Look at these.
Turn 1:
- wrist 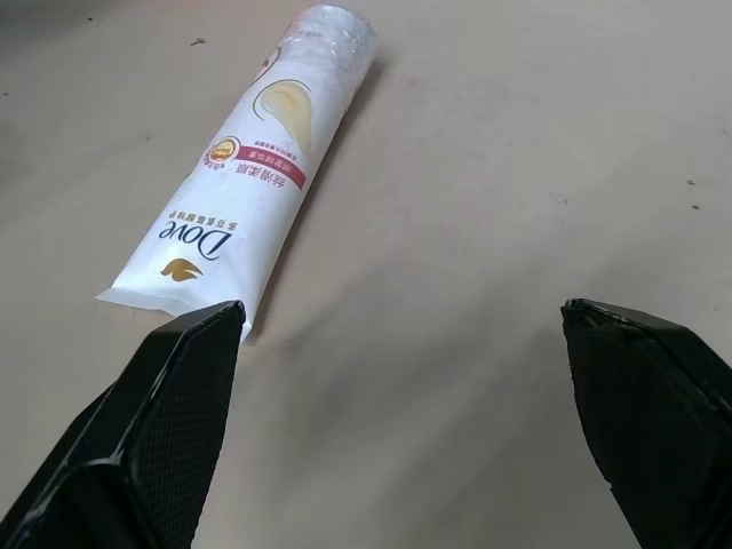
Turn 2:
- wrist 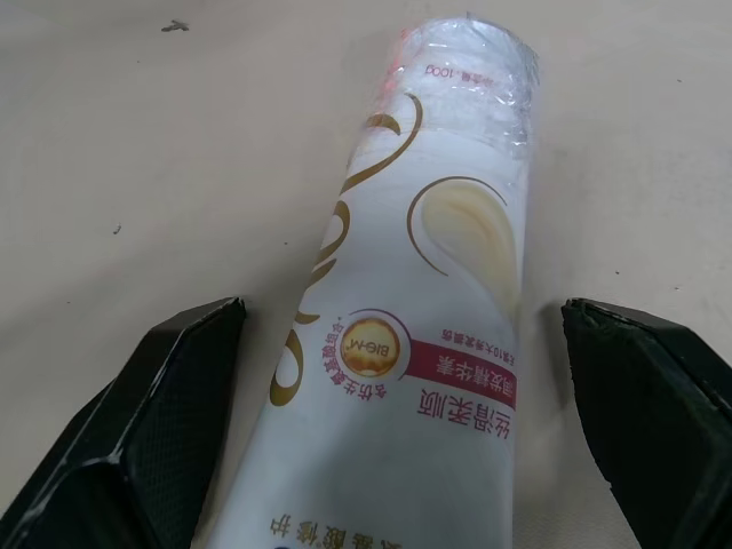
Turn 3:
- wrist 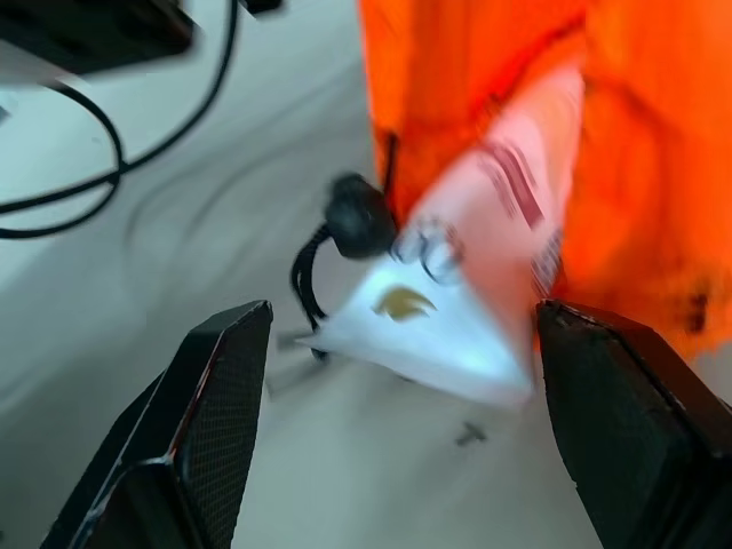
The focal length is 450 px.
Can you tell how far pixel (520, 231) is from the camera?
4.1 inches
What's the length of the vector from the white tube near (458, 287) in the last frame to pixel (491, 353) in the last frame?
0.6 inches
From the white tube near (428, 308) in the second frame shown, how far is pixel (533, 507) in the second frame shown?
1.7 inches
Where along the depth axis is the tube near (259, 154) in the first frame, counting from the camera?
6.2 inches
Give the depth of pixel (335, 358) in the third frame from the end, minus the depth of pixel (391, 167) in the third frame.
1.1 inches
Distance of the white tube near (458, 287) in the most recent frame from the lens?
3.6 inches
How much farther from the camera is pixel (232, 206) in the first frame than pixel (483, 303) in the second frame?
2.7 inches
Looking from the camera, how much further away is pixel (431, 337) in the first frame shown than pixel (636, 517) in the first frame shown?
2.4 inches
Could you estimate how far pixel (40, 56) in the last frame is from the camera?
3.8 inches
